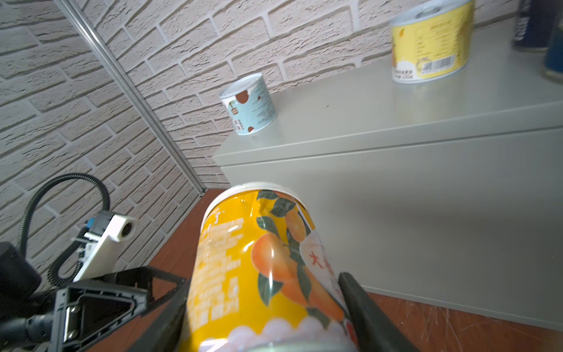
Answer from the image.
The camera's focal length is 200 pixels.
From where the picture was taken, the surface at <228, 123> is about 27 in away.
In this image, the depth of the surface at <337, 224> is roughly 12 in.
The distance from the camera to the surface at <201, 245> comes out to 3 in.
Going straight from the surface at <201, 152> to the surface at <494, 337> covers 35 in.
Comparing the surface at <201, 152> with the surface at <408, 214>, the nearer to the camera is the surface at <408, 214>.
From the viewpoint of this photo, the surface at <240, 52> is 20 in away.
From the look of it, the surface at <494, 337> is 12 in from the camera.
